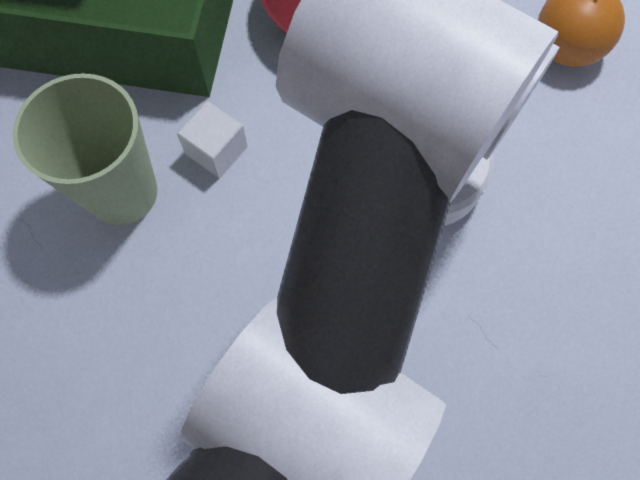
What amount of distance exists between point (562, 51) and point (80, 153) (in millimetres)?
374

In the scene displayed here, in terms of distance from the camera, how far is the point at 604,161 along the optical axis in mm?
499

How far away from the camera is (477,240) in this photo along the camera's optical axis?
0.476 metres

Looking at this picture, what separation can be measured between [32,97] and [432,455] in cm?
34.8

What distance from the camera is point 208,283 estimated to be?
0.462 m

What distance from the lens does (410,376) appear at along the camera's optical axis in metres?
0.442

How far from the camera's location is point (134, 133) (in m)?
0.388

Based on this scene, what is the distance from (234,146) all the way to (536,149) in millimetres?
237

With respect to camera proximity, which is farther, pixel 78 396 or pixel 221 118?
pixel 221 118

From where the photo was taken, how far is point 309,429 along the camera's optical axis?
219 mm

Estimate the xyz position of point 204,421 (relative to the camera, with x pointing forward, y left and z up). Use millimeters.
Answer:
(228, 42, -65)

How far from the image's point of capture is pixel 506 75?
0.199 meters

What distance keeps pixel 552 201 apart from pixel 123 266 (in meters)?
0.328

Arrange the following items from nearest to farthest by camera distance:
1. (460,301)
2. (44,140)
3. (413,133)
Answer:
(413,133)
(44,140)
(460,301)

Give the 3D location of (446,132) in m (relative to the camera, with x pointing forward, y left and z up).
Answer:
(0.208, -0.042, 0.035)

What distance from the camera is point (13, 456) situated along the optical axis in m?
0.422

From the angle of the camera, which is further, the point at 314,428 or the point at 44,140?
the point at 44,140
